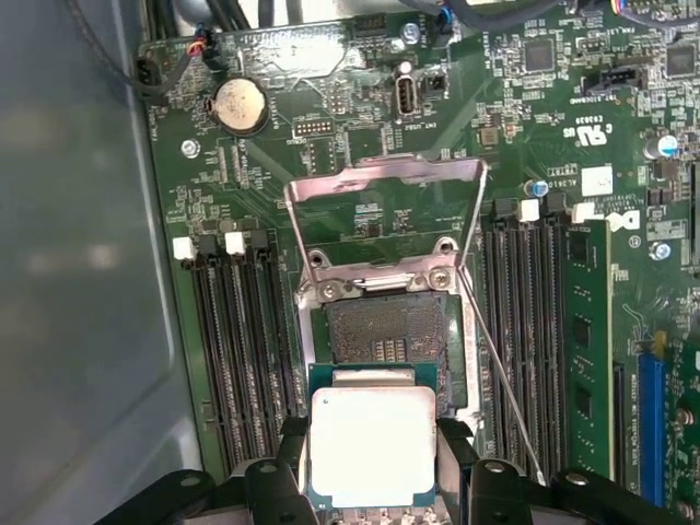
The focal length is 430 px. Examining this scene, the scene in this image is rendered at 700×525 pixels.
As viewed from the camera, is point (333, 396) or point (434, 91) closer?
point (333, 396)

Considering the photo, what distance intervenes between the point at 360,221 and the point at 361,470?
97 mm

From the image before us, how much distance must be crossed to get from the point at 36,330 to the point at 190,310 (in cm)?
8.1

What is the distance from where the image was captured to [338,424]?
0.142 meters

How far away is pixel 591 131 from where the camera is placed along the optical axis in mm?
181

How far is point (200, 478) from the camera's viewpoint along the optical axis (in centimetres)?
10.2

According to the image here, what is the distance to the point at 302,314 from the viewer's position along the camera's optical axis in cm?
19.0

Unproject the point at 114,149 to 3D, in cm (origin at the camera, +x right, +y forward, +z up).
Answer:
(-8.5, 15.6, 4.3)

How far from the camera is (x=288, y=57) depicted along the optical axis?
0.578 feet

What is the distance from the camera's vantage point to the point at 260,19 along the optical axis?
0.610ft

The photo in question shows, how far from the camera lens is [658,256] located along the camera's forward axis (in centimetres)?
18.7

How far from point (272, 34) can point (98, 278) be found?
0.381 feet

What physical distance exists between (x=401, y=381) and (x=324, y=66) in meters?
0.128

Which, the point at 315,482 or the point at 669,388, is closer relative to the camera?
the point at 315,482

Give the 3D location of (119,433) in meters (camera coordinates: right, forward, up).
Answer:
(-0.076, 0.141, -0.055)

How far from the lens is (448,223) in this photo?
0.612 feet

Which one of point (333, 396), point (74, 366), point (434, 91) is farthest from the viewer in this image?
point (434, 91)

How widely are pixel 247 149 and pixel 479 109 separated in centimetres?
9.8

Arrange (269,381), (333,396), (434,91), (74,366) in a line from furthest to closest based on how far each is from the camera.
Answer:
(269,381), (434,91), (333,396), (74,366)

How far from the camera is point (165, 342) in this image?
7.15 inches

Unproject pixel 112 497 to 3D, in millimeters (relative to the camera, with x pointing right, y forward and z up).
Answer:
(-74, 134, -72)

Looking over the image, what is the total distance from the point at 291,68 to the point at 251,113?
2.6 centimetres
